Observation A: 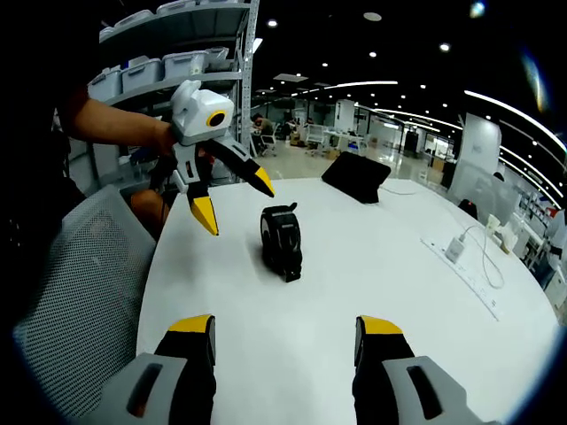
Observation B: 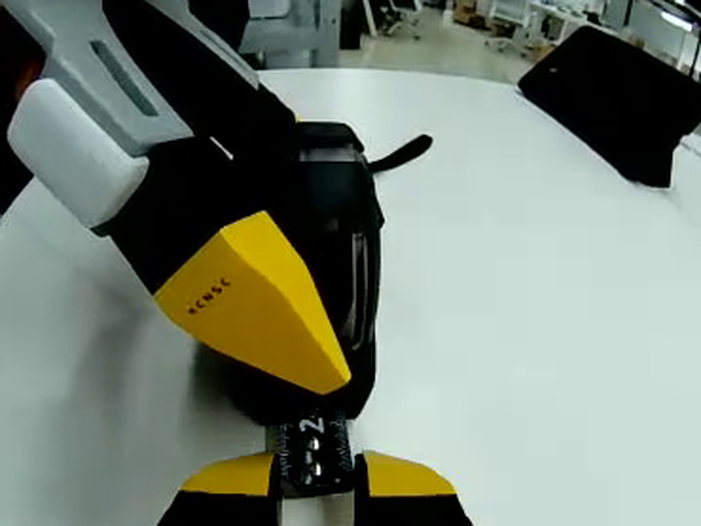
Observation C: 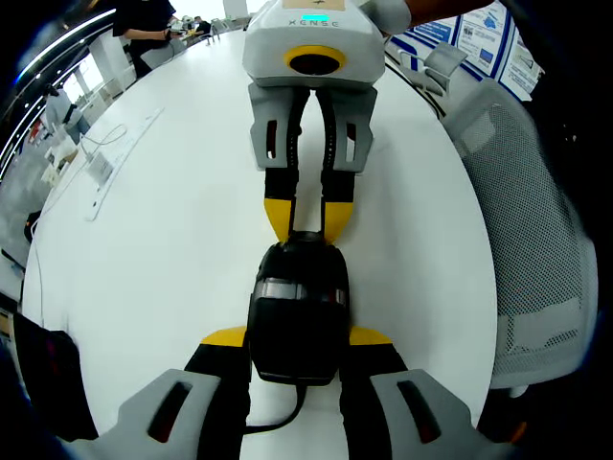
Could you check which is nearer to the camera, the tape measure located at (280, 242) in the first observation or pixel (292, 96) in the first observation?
The tape measure located at (280, 242) in the first observation
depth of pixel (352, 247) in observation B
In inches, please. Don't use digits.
Four inches
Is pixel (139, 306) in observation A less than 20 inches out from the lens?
Yep
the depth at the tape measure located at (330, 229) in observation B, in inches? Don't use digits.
Four inches
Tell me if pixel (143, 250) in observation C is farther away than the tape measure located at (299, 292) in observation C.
Yep
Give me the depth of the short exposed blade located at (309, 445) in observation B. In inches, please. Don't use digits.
Four inches
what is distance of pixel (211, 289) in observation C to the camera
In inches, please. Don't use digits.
Six inches
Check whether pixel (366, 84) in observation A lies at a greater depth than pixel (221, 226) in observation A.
Yep
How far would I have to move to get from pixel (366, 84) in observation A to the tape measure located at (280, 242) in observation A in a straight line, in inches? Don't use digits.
Two hundred thirty-six inches
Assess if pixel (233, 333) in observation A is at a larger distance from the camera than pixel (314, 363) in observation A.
Yep
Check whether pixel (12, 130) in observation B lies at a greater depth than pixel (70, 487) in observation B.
Nope
